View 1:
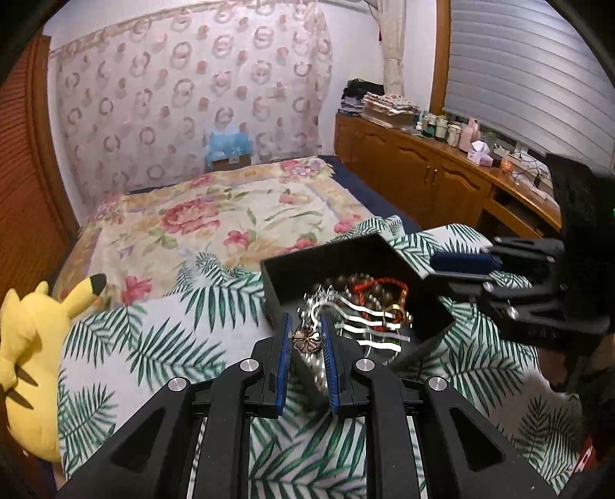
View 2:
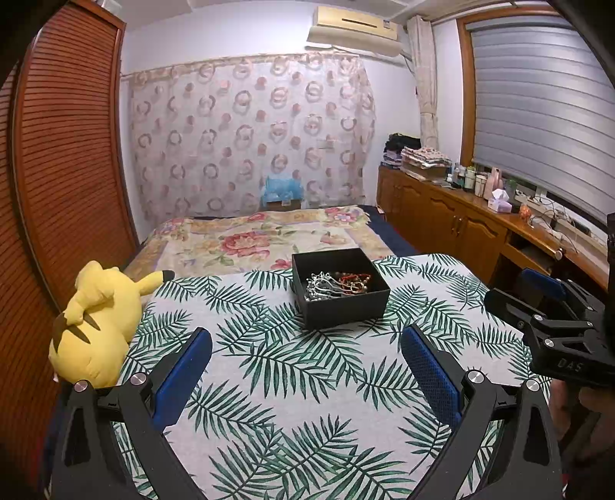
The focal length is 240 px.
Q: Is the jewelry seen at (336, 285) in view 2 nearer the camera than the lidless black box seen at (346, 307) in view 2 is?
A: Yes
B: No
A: B: No
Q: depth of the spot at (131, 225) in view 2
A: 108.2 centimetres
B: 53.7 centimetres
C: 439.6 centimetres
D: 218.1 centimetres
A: A: 108.2 centimetres
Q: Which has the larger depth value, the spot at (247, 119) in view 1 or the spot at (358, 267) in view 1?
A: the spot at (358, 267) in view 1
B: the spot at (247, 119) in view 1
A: B: the spot at (247, 119) in view 1
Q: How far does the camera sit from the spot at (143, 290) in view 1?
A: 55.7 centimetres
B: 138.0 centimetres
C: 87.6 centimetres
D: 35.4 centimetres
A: A: 55.7 centimetres
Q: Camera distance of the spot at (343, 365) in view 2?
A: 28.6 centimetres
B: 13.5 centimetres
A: A: 28.6 centimetres
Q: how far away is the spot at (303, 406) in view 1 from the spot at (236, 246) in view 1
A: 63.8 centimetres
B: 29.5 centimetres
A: A: 63.8 centimetres
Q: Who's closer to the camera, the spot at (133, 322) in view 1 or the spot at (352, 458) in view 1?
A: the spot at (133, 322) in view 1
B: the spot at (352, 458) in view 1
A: B: the spot at (352, 458) in view 1
